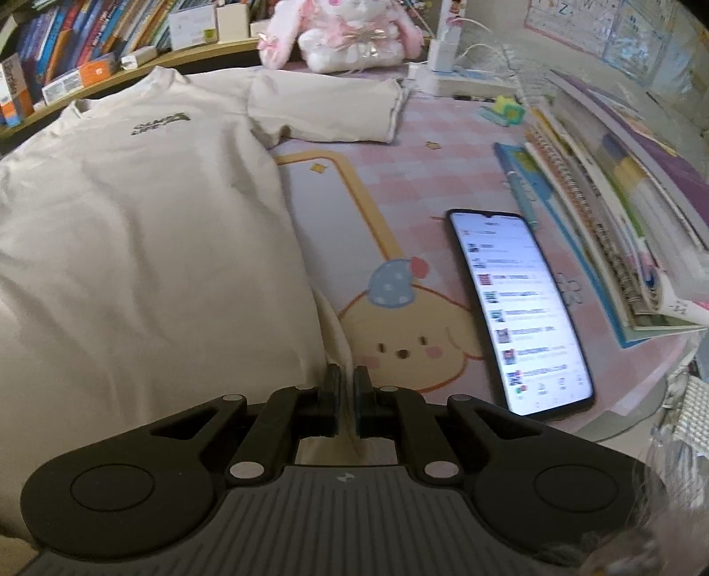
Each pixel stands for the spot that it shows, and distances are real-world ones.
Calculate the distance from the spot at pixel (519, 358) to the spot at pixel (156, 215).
About 0.27m
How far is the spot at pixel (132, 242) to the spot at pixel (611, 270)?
About 0.37m
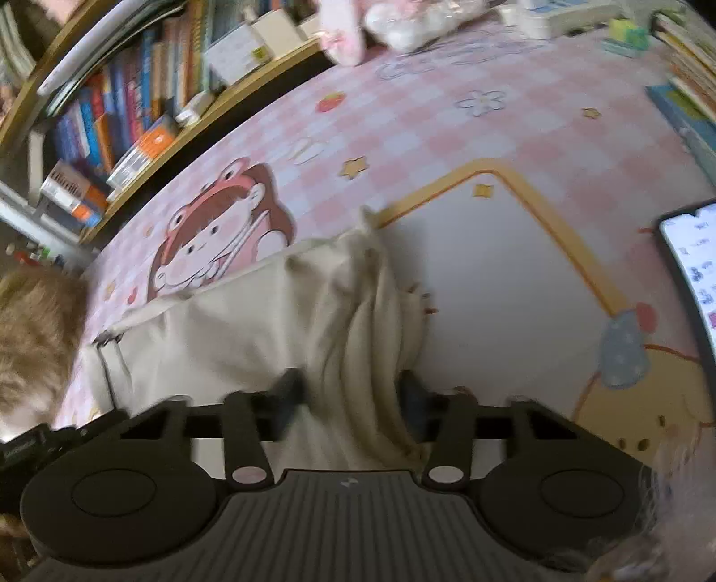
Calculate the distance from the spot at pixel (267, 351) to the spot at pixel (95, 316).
About 0.42m
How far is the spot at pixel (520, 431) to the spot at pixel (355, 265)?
About 0.11m
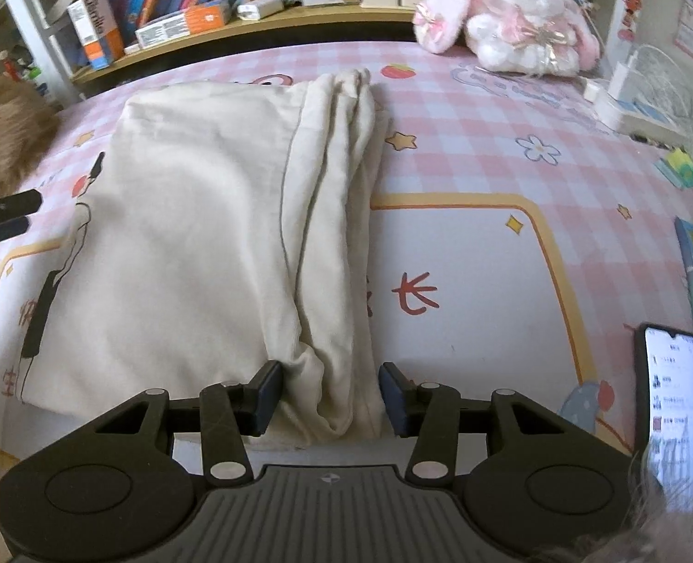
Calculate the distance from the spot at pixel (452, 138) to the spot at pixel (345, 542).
About 0.28m
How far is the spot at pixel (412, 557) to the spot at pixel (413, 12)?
About 0.53m
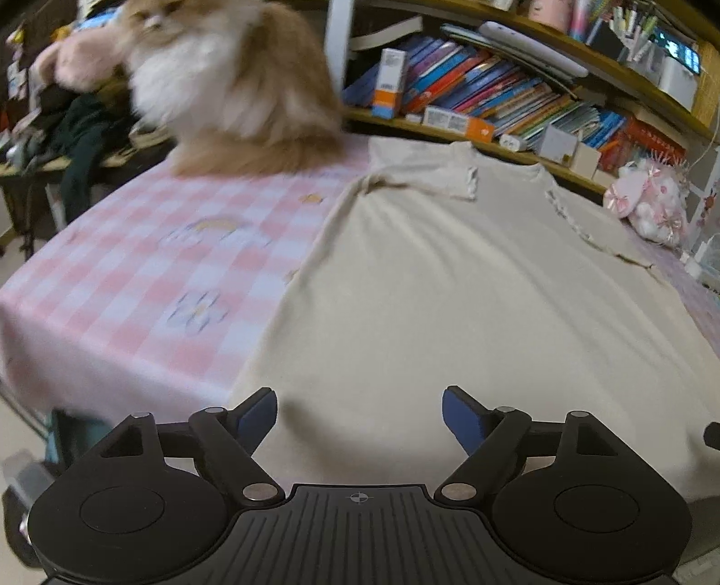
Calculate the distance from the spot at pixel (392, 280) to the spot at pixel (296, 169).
About 0.24m
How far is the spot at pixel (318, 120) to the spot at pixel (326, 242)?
About 0.23m
